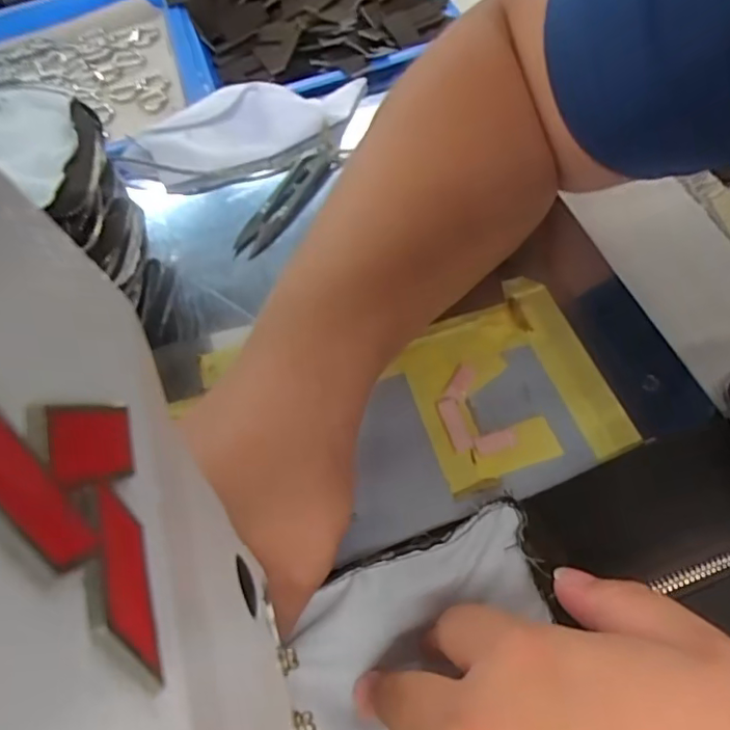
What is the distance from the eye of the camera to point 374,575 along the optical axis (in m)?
0.241

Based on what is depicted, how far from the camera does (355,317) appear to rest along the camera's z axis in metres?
0.237

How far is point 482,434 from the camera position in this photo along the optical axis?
0.294m

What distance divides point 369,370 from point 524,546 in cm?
9.6

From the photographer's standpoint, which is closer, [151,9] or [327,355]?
[327,355]

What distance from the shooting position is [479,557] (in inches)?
9.43

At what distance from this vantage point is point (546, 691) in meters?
0.135

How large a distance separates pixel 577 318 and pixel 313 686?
0.285m

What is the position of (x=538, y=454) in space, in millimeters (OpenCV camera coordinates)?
(86, 44, 283)

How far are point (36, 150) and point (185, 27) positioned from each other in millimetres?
287

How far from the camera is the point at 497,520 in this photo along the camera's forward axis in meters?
0.244

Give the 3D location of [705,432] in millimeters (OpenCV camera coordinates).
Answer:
(153, 31, 256)

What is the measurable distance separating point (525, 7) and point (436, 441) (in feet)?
0.766

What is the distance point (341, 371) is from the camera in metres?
0.225

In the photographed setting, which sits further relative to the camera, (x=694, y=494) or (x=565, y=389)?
(x=565, y=389)

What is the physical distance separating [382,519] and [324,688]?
0.257 ft

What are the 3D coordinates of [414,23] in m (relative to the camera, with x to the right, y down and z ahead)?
(0.042, -0.273, 0.507)

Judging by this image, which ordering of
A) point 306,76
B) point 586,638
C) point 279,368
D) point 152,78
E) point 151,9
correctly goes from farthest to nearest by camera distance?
point 151,9 > point 152,78 > point 306,76 > point 279,368 > point 586,638

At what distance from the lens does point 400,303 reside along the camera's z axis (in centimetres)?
25.6

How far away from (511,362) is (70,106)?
0.284 metres

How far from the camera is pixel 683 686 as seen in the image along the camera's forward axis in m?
0.131

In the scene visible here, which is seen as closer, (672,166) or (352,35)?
(672,166)

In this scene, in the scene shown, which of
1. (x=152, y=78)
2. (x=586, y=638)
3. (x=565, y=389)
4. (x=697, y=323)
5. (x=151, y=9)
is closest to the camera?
(x=586, y=638)
